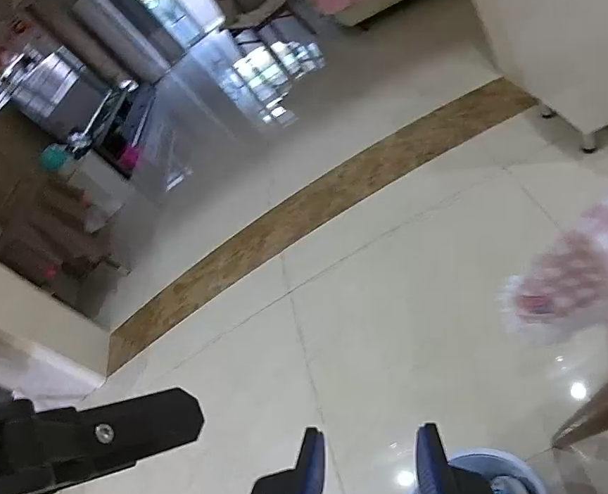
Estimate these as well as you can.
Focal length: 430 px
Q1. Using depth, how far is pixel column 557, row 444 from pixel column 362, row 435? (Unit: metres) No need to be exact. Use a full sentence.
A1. The direct distance between pixel column 557, row 444 and pixel column 362, row 435 works out to 0.47 m.

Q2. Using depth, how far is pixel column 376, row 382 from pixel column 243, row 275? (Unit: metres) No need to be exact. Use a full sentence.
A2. The direct distance between pixel column 376, row 382 and pixel column 243, row 275 works out to 0.74 m.

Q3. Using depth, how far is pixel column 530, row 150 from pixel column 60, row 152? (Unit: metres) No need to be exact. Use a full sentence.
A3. The direct distance between pixel column 530, row 150 and pixel column 60, row 152 works out to 2.92 m.

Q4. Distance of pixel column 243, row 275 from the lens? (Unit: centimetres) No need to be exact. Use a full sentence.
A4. The estimated depth of pixel column 243, row 275 from the camera is 162 cm.

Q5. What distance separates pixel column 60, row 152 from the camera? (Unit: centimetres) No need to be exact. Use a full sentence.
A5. Pixel column 60, row 152 is at a depth of 274 cm.

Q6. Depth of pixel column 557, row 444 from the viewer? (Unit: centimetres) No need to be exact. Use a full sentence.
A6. Pixel column 557, row 444 is at a depth of 69 cm.

